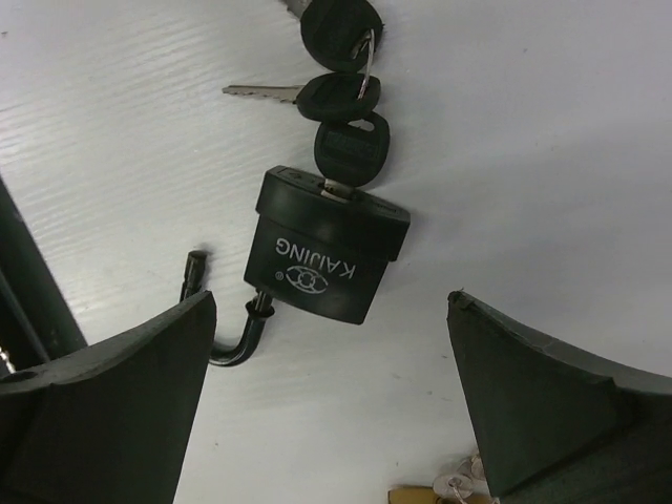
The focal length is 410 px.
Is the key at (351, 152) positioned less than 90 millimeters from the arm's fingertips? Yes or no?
yes

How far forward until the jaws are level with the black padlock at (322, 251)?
Approximately 15 millimeters.

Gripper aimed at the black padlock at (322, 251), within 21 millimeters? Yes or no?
yes

